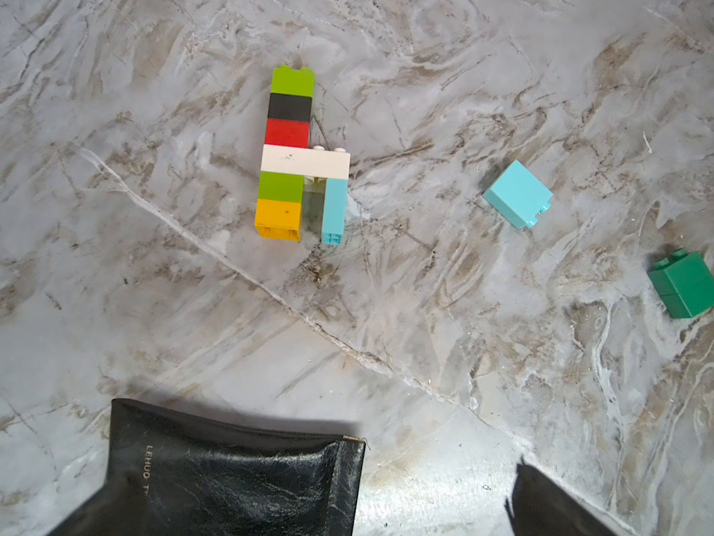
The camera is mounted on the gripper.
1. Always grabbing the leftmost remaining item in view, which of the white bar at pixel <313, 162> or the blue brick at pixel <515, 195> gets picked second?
the blue brick
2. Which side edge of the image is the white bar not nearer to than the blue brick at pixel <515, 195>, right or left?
right
